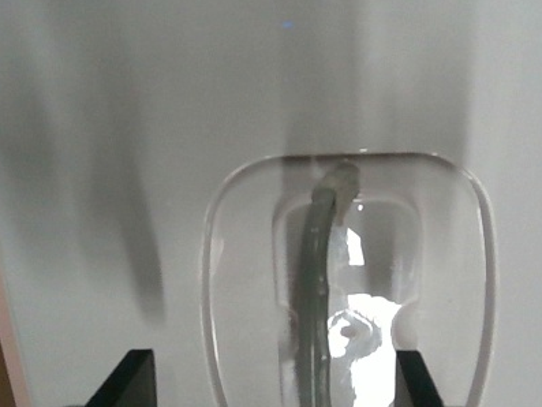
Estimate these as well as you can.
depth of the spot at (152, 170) 18.7 cm
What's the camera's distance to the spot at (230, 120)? 17.9 cm
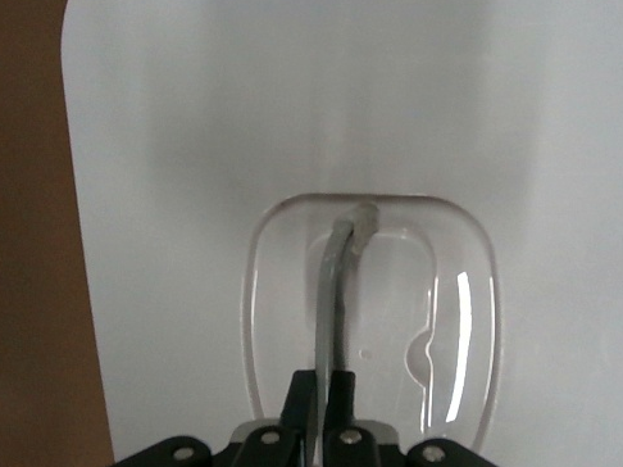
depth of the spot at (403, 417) 24.5 cm
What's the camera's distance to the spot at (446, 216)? 23.0 cm
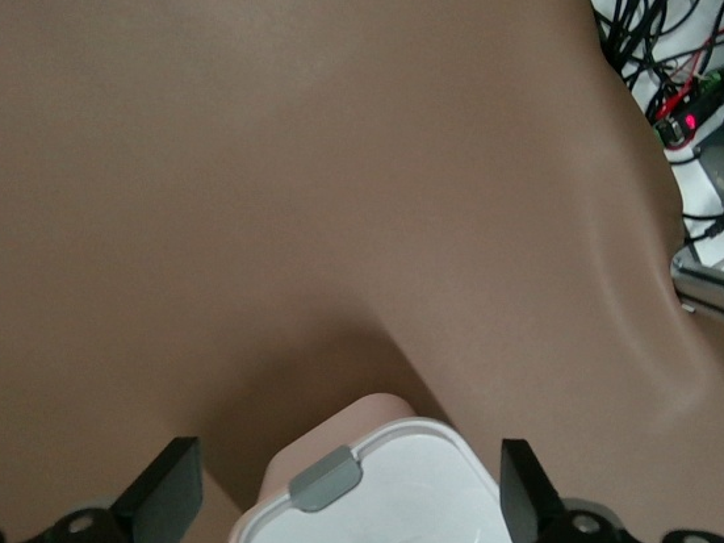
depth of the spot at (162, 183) 52.6 cm
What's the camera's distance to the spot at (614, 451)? 61.4 cm
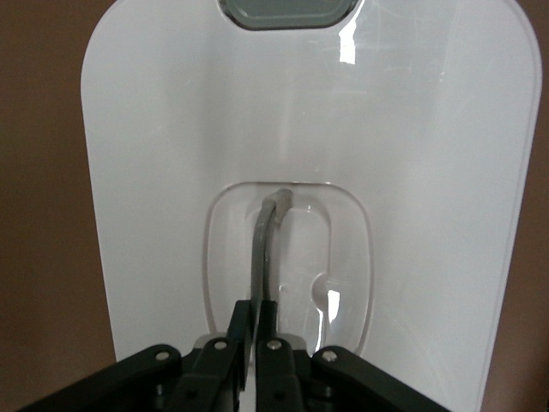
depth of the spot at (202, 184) 23.8 cm
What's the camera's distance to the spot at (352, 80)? 19.7 cm
